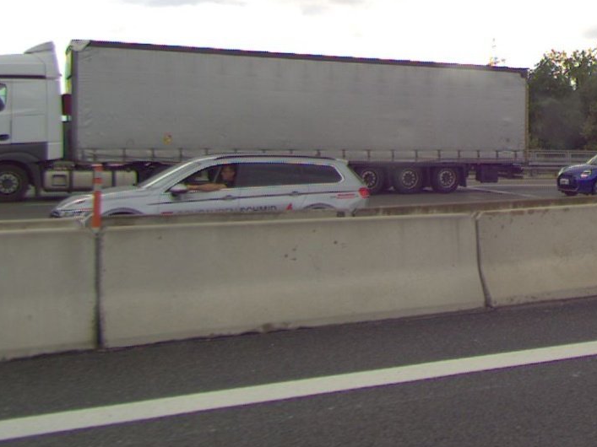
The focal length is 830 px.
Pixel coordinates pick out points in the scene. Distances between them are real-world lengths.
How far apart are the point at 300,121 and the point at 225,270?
18.1 meters

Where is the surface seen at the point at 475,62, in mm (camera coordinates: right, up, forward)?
(5547, 4876, 25719)

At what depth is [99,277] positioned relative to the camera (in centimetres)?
639

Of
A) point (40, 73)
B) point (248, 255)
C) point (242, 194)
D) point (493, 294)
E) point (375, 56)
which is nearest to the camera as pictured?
point (248, 255)

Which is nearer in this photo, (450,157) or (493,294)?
(493,294)

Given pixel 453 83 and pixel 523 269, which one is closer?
pixel 523 269

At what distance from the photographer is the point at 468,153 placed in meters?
26.2

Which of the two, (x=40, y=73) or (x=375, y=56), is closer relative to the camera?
(x=40, y=73)

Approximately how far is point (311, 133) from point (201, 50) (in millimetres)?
3770

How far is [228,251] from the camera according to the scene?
6682mm

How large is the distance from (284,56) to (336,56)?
1.53 metres

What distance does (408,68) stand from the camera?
25.3 meters

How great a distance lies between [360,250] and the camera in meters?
7.03

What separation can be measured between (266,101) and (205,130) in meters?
1.83

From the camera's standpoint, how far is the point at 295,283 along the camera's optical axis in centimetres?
682

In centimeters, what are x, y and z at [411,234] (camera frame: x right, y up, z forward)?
(98, -9, 720)

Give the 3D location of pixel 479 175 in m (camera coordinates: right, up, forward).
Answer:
(5.80, 1.45, 26.56)

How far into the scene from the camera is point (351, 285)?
6.97 metres

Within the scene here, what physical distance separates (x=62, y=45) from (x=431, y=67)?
10.3 m

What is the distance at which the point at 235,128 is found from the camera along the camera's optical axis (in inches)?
946

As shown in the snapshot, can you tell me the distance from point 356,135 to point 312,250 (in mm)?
18321

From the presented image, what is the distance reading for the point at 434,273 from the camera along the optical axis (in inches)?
284

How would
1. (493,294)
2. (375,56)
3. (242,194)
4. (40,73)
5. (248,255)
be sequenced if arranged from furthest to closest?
(375,56) → (40,73) → (242,194) → (493,294) → (248,255)
